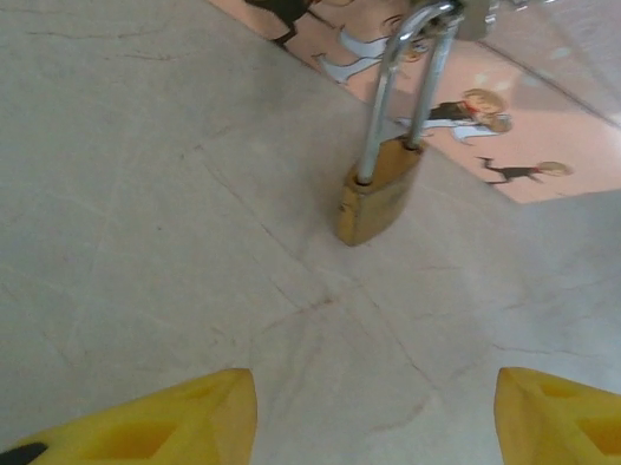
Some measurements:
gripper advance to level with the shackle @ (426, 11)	4 cm
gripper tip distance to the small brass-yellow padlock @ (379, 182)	6 cm
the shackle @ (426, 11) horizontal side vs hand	Right
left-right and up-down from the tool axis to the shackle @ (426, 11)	Right: 1 cm, up: 7 cm
